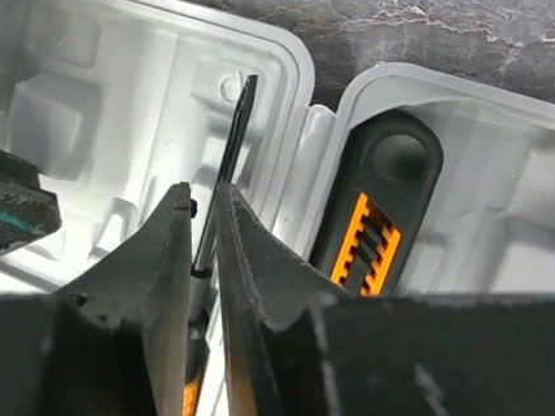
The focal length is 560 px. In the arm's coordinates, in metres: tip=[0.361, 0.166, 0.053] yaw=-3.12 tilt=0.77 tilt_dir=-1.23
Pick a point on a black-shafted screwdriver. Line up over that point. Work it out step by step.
Black-shafted screwdriver: at (234, 132)
Where the gripper would land: (233, 169)
Offset right in the picture ≈ 0.000 m
Offset up in the picture ≈ 0.012 m
Picture right, in the arm's axes = (cos(yaw), sin(yaw)) = (cos(-3.12), sin(-3.12)) = (-1.000, -0.022)
Picture up, in the arm's axes = (-sin(yaw), cos(yaw)) = (0.022, -1.000)
Move = offset right * picture right + offset up * picture up = 0.000 * (-1.000, -0.022) + 0.012 * (0.022, -1.000) = (0.000, -0.012) m
Goal = tip + move = (0.361, 0.166) + (0.000, -0.012) = (0.361, 0.154) m
Distance to move = sqrt(0.000^2 + (-0.012)^2) = 0.012 m
Lined up before the move (within 0.02 m)? 0.012 < 0.02, so yes
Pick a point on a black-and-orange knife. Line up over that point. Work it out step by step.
Black-and-orange knife: at (375, 193)
Where the gripper would land: (233, 169)
Offset right in the picture ≈ 0.044 m
Offset up in the picture ≈ -0.002 m
Picture right, in the arm's axes = (cos(yaw), sin(yaw)) = (cos(-3.12), sin(-3.12)) = (-1.000, -0.022)
Picture up, in the arm's axes = (-sin(yaw), cos(yaw)) = (0.022, -1.000)
Move = offset right * picture right + offset up * picture up = 0.044 * (-1.000, -0.022) + (-0.002) * (0.022, -1.000) = (-0.044, 0.001) m
Goal = tip + move = (0.361, 0.166) + (-0.044, 0.001) = (0.317, 0.167) m
Distance to move = sqrt((-0.044)^2 + 0.001^2) = 0.044 m
Lined up before the move (within 0.02 m)? 0.044 >= 0.02, so no
